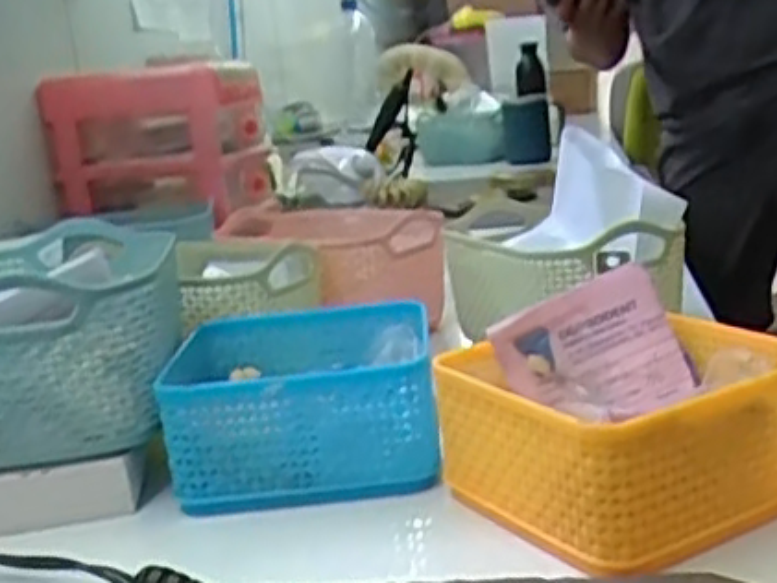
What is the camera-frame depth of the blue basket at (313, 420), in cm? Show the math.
Edge pixels: (160, 420), (433, 391)
Physical size across the view ≈ 14.5 cm
Apparent size = √((433 − 160)² + (420 − 391)²) = 275 px
Focal length ≈ 1050 px
Depth = focal length × physical size ÷ apparent size = 1050 × 14.5 ÷ 275 = 55.4 cm
